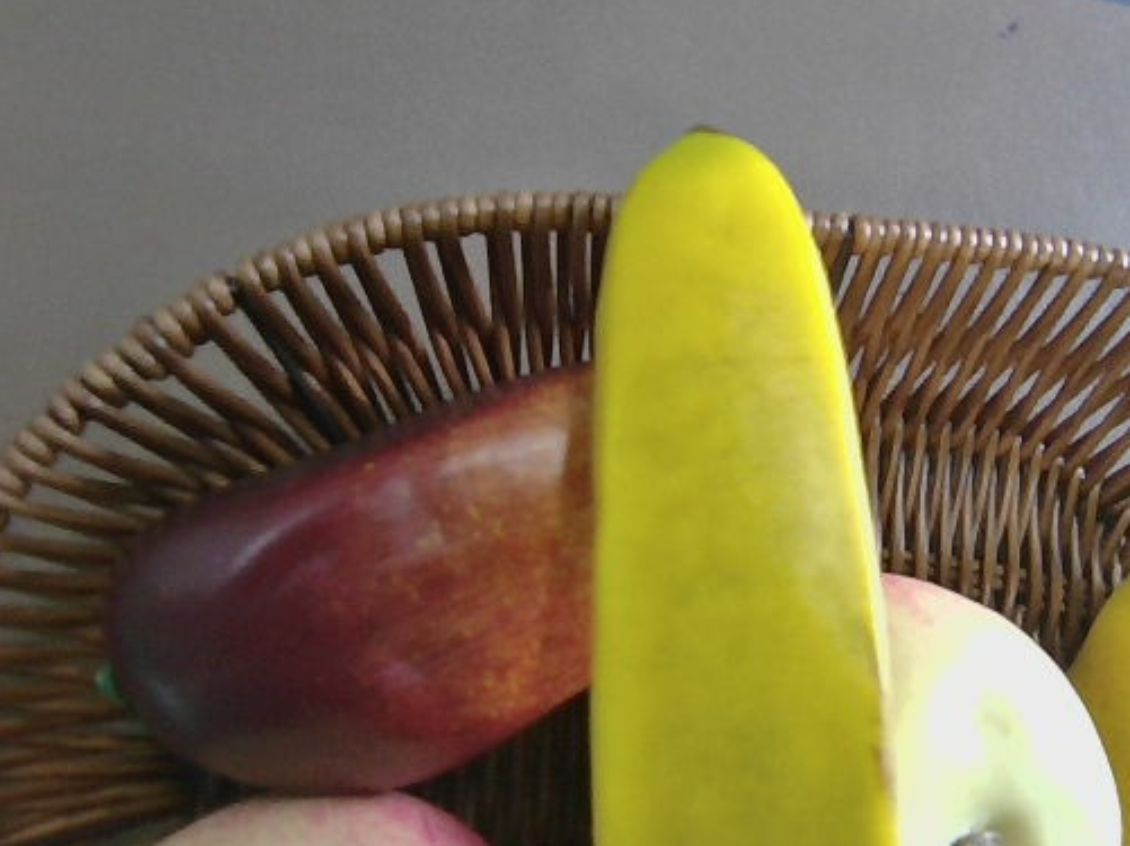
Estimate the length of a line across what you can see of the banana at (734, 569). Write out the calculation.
True span ≈ 3.2 cm
Edge pixels: (597, 578), (876, 561)
Span in the image = √((876 − 597)² + (578 − 561)²) = 280 px
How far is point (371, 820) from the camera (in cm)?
16.2
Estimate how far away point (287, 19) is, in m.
0.216
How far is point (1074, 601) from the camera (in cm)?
24.1
